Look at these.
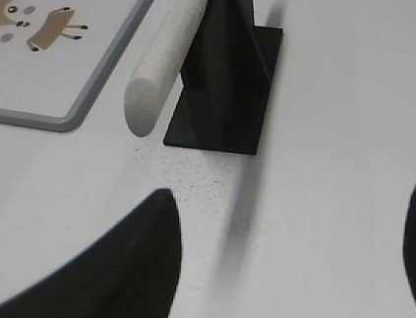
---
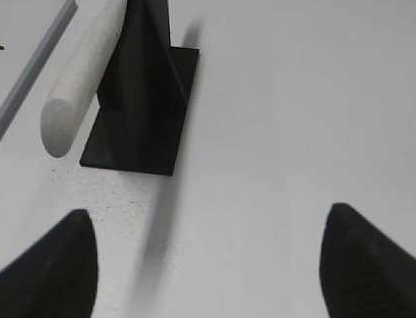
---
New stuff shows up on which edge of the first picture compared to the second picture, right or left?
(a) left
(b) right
a
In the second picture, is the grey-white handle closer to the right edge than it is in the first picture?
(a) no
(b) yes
a
